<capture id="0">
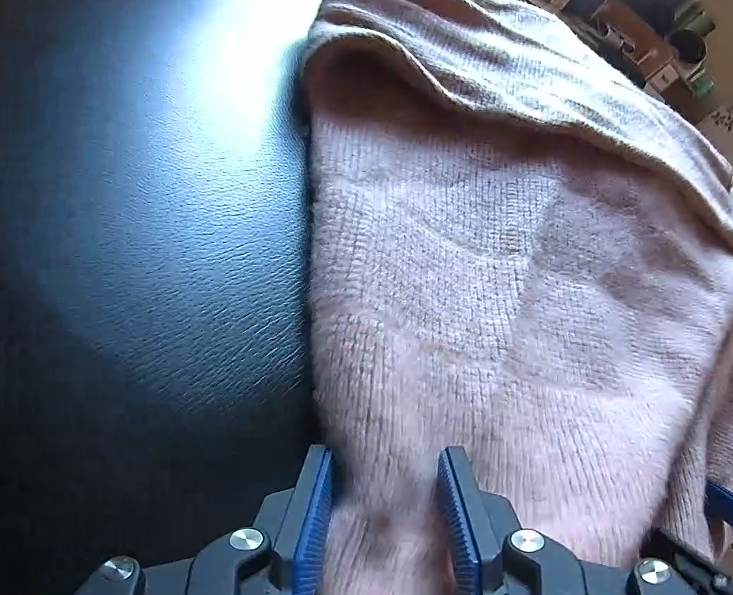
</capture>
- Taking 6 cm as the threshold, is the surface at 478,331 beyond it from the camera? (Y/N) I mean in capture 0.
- Y
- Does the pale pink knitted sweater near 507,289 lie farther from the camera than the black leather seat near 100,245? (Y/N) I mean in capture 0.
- Y
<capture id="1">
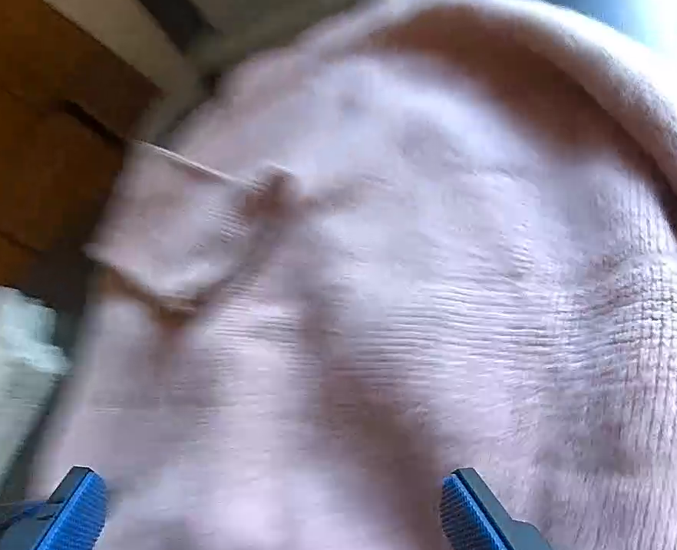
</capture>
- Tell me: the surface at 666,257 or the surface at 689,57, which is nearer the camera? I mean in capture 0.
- the surface at 666,257
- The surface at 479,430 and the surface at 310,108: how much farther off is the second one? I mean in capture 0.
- 7.1 cm
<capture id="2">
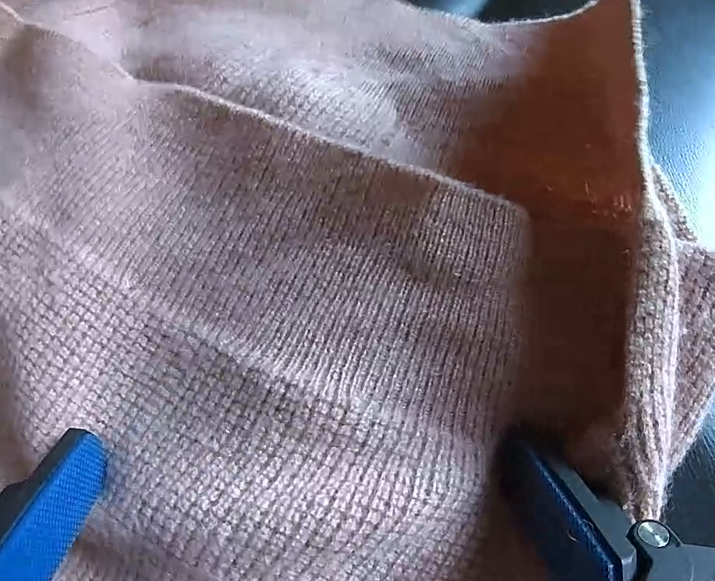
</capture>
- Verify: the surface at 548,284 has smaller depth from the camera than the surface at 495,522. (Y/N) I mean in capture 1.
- N
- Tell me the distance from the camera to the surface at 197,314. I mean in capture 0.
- 13.4 cm
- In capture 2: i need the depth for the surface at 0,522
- 6.7 cm
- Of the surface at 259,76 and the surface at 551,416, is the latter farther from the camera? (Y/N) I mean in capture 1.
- N
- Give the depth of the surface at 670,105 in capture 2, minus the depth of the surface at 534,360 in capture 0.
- 4.5 cm
